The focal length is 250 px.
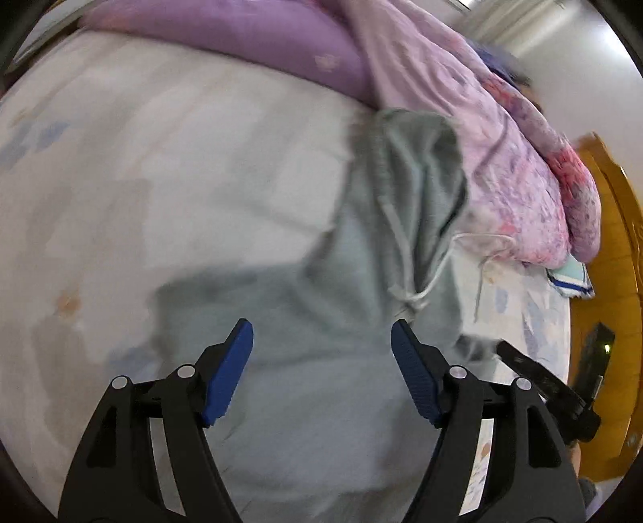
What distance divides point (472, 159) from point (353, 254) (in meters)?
0.289

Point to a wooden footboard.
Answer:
[611,225]

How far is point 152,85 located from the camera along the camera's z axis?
0.656 feet

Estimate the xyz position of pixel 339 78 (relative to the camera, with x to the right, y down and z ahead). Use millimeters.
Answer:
(27, -278, 303)

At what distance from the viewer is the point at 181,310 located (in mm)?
165

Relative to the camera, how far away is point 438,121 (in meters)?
0.300

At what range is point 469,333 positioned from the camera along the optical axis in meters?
0.303

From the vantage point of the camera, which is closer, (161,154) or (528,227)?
(161,154)

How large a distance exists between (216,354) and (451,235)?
1.133ft

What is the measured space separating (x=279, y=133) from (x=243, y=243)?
0.463 feet

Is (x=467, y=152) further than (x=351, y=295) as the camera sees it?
Yes

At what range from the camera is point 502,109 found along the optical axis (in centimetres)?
35.6

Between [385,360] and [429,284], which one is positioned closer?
[385,360]

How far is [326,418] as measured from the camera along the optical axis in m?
0.181

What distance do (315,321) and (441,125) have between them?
331 millimetres

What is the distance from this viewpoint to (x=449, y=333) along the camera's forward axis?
0.931 ft

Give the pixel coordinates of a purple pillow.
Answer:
[249,36]

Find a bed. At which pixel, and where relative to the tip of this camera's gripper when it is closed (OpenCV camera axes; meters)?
[160, 169], offset (-0.154, -0.120, 0.055)

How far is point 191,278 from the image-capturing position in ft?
0.577

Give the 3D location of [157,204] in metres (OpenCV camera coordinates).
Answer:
(-0.145, -0.048, 0.178)
